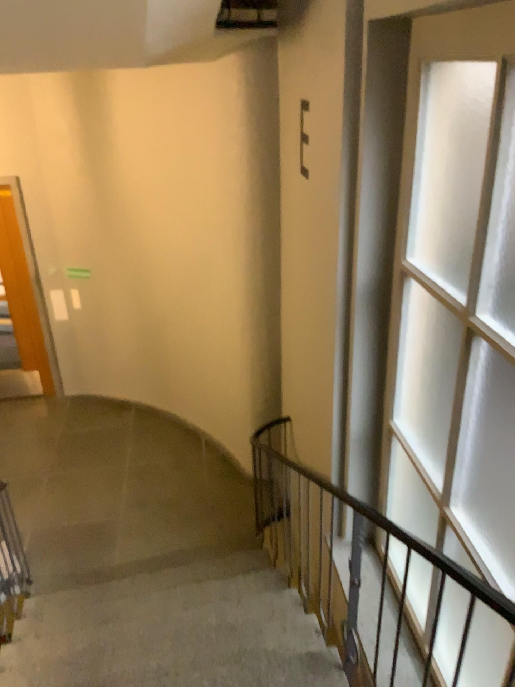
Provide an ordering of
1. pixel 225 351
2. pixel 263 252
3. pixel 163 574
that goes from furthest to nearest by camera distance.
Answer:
pixel 225 351, pixel 263 252, pixel 163 574

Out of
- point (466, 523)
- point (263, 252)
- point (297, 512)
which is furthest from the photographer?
point (263, 252)

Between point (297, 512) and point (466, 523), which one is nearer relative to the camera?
point (466, 523)

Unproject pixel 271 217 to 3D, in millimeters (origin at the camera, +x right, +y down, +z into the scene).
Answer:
(104, -850, 4137)

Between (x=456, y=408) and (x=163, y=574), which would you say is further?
(x=163, y=574)

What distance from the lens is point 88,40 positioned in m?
2.71

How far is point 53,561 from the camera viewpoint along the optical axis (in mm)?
4270

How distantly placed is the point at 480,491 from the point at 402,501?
88 centimetres

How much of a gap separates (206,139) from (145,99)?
2.74 feet

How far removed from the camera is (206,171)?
14.4ft

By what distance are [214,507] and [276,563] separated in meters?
1.25

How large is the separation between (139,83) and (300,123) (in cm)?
217

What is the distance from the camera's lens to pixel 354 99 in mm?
2396

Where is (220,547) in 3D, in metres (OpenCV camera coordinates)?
(-0.26, 1.53, 4.18)

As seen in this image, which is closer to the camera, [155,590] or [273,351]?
[155,590]

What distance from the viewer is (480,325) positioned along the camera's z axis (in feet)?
6.24

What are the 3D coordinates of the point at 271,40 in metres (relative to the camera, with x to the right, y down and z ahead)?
(0.09, -1.83, 3.57)

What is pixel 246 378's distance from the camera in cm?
478

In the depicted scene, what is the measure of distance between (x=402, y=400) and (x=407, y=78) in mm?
1420

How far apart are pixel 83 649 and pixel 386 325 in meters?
2.22

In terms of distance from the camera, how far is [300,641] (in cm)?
273

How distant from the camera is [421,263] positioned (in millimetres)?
2666

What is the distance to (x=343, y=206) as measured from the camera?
2.62 metres
